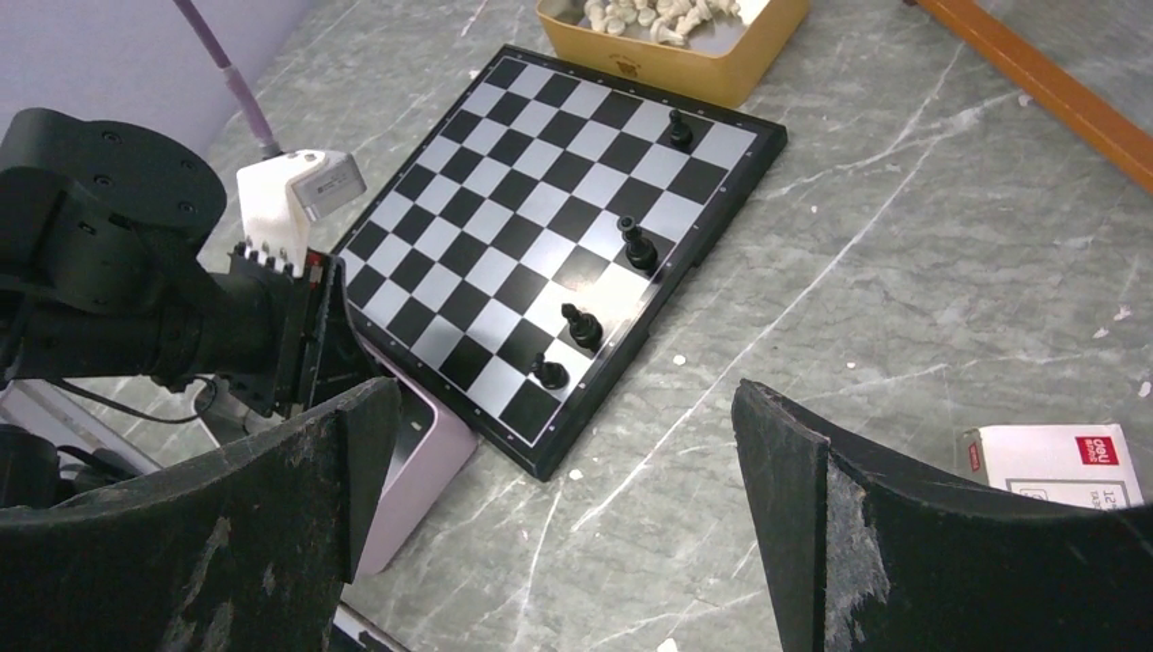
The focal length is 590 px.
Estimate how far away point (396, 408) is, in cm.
15.1
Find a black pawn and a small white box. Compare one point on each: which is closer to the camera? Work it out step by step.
Black pawn: at (586, 332), depth ≈ 36.9 cm
Small white box: at (1050, 462), depth ≈ 25.0 cm
Compare the depths: 25.0 < 36.9
Closer: small white box
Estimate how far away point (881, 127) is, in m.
0.386
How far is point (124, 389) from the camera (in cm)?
54.5
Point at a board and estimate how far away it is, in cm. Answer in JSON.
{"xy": [482, 243], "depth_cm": 44.1}
